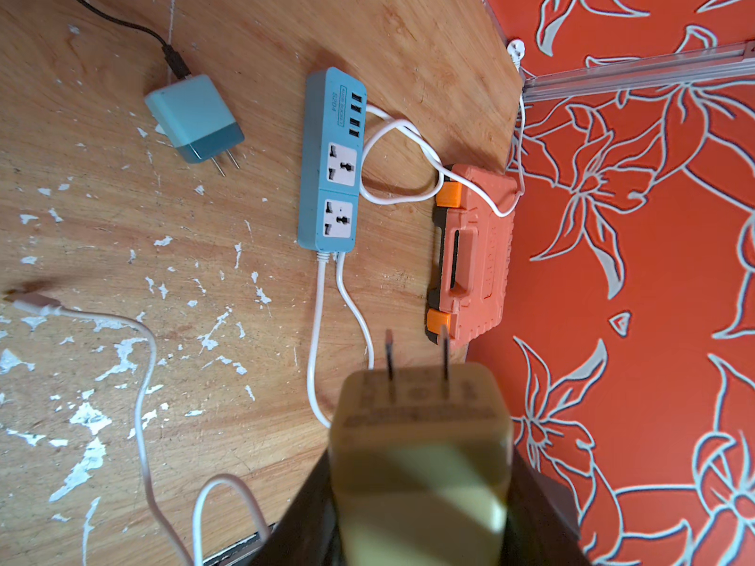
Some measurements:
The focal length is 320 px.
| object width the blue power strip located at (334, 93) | 2.3 inches |
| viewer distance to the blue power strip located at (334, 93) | 11.5 inches |
